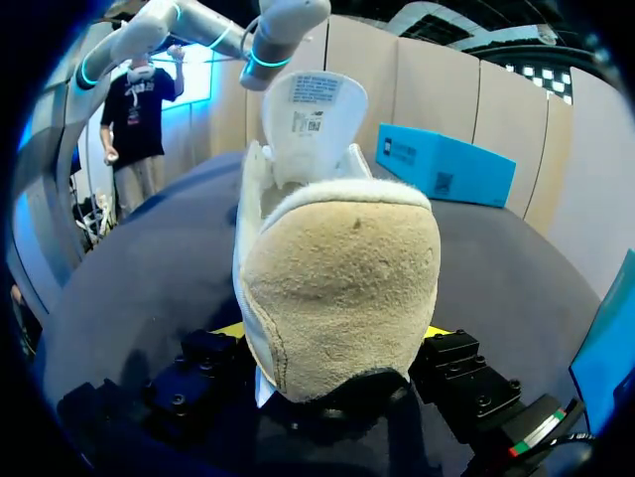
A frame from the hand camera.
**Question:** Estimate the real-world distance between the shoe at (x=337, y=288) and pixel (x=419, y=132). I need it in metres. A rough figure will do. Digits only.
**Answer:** 0.48

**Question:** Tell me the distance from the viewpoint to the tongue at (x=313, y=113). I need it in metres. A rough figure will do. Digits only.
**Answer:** 0.12

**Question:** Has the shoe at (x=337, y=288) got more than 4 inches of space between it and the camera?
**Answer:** nope

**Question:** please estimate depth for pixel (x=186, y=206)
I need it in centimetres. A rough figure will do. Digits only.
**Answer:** 31

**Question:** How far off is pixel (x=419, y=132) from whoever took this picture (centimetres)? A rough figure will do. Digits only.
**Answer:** 40

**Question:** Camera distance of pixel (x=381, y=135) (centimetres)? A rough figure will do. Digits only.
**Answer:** 61

